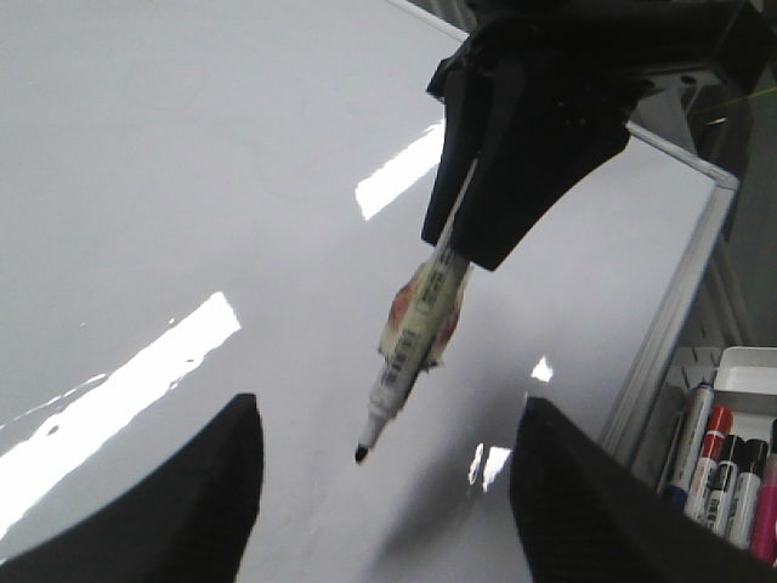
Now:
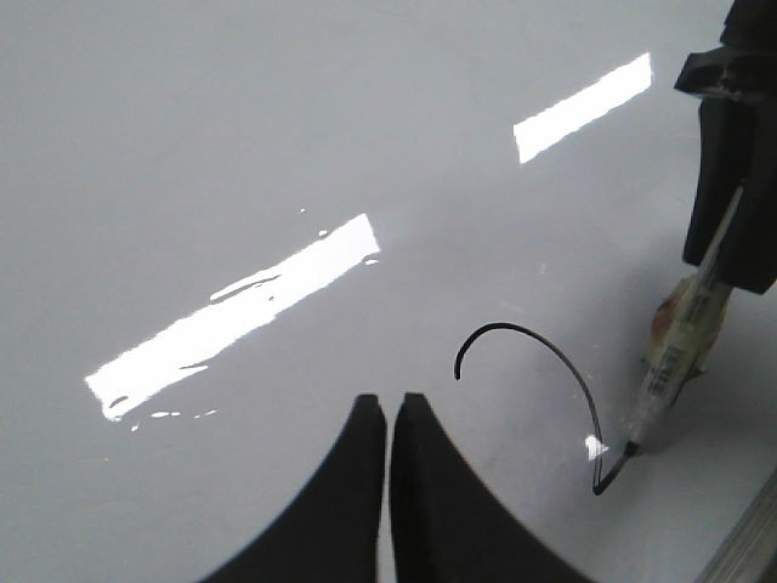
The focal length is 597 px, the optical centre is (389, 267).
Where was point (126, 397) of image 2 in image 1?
out of view
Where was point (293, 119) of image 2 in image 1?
[60, 228]
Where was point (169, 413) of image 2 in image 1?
out of view
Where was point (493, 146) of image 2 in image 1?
[282, 225]
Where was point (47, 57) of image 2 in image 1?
out of view
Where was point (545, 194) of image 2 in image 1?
[337, 265]
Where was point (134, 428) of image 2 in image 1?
out of view
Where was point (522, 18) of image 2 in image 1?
[301, 100]
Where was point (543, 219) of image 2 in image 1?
[336, 289]
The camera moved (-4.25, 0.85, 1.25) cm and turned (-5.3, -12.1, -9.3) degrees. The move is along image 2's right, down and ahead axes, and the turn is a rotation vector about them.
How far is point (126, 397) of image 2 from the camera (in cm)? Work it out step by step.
Match in image 1: out of view, so can't triangulate
Estimated depth ~ 23.7 cm
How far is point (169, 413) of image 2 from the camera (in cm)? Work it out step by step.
Match in image 1: out of view, so can't triangulate
Estimated depth ~ 23.7 cm
